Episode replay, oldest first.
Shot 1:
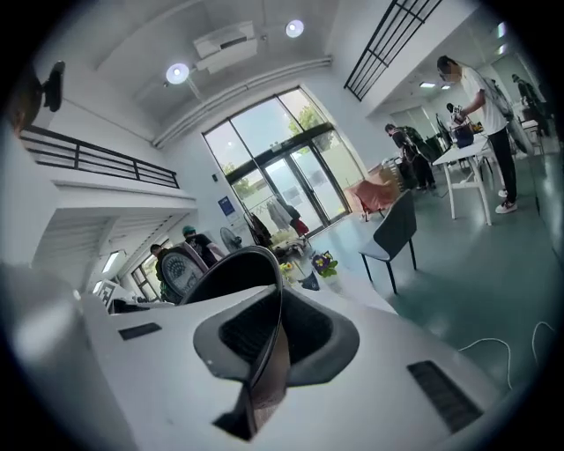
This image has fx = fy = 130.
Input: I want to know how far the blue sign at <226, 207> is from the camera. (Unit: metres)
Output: 3.31 m.
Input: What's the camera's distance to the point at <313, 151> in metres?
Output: 3.59 m.
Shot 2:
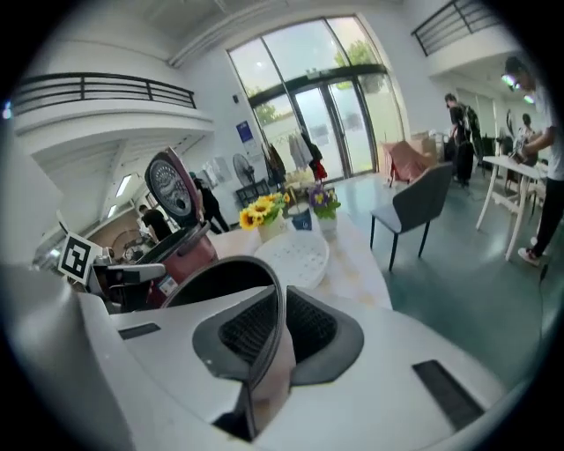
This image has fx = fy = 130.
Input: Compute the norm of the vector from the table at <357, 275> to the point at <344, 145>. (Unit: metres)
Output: 3.54 m.
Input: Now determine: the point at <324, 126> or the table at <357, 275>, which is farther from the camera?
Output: The point at <324, 126>.
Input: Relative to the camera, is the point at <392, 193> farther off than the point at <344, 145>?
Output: No.
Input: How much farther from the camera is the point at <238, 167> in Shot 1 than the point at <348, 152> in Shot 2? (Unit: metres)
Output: 0.58 m.
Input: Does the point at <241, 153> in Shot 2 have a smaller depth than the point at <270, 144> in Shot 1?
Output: Yes.
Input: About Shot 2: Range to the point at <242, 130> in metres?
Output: 2.74 m.
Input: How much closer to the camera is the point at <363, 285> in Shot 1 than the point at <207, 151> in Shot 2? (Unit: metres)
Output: 2.63 m.
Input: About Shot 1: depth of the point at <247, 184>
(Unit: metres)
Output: 3.56 m.
